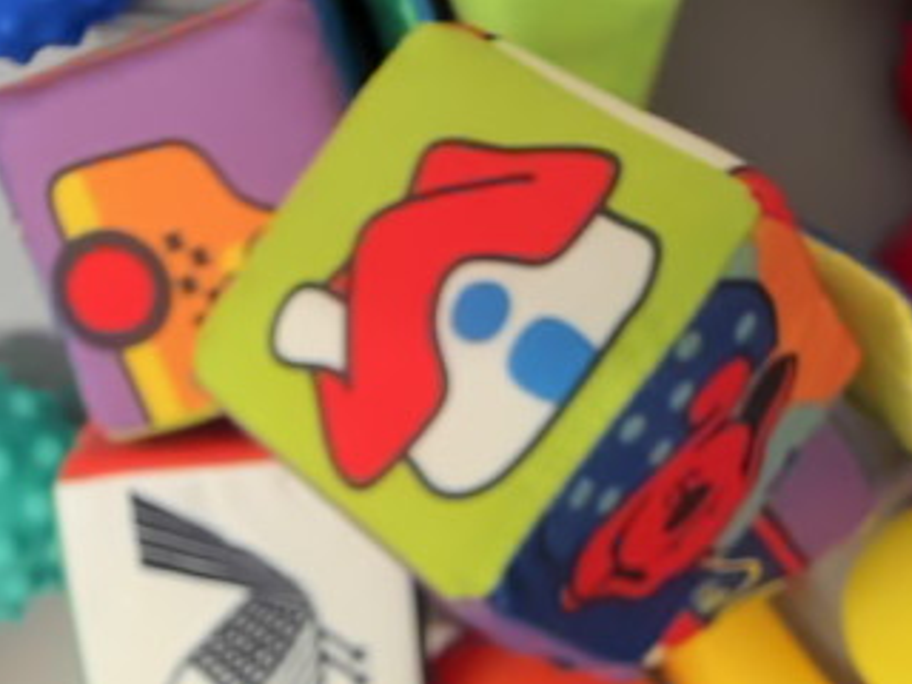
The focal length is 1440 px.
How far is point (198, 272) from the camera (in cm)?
30.3
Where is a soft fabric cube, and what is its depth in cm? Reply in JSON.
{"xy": [531, 326], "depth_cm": 22.3}
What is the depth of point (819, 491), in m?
0.316
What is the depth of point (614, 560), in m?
0.242
